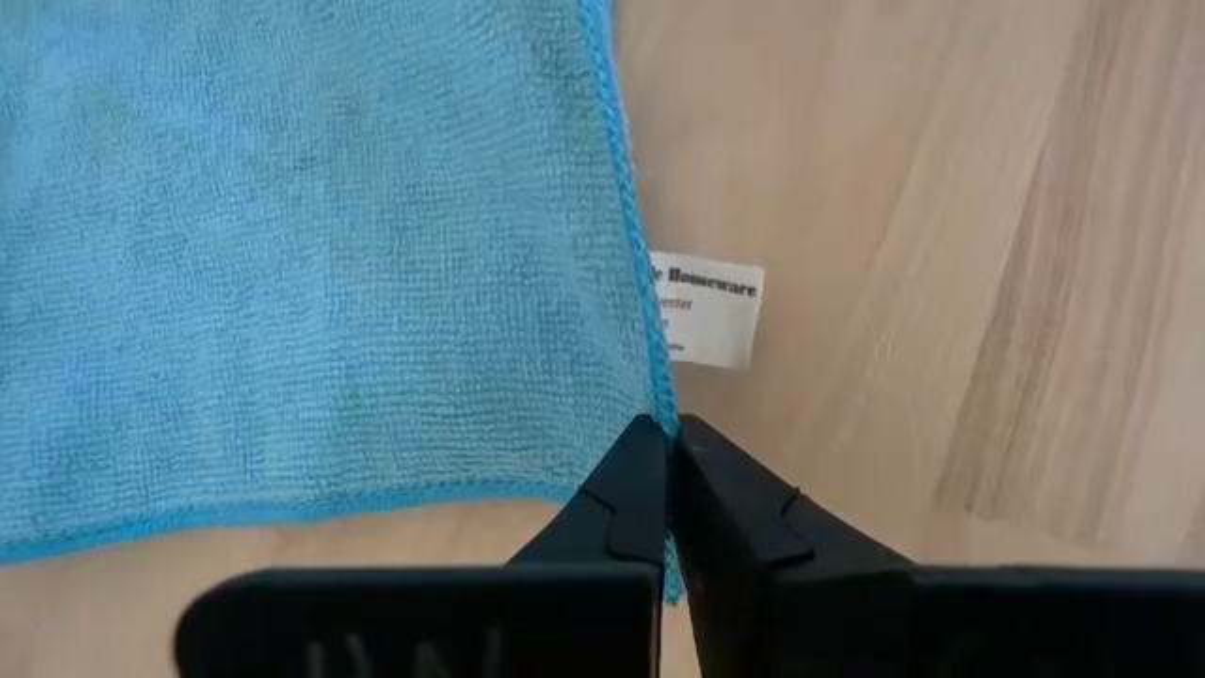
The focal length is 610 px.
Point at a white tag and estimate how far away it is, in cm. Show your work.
Position in the image: (708, 290)
Opposite edges: (694, 363), (708, 260)
Apparent size = √((708 − 694)² + (363 − 260)²) = 104 px
Actual size ≈ 2.2 cm
Depth = focal length × actual size ÷ apparent size = 610 × 2.2 ÷ 104 = 12.9 cm
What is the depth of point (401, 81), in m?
0.137
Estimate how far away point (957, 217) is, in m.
0.125
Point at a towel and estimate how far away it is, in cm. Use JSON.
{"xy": [332, 326], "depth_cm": 13.7}
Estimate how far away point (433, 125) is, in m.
0.136
